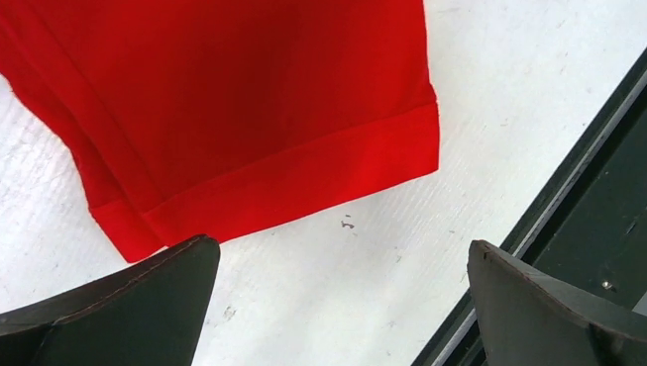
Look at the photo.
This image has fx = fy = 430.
Input: Give me the range from the camera to the spot at (64, 171).
Output: about 200 mm
Input: distance the spot at (93, 268) and the spot at (107, 96)
Output: about 85 mm
Input: As seen in the photo, which lies farther from the camera: the spot at (107, 96) or the spot at (508, 89)?
Output: the spot at (508, 89)
Input: how far is the spot at (55, 196) from the spot at (420, 190) in real life
Output: about 187 mm
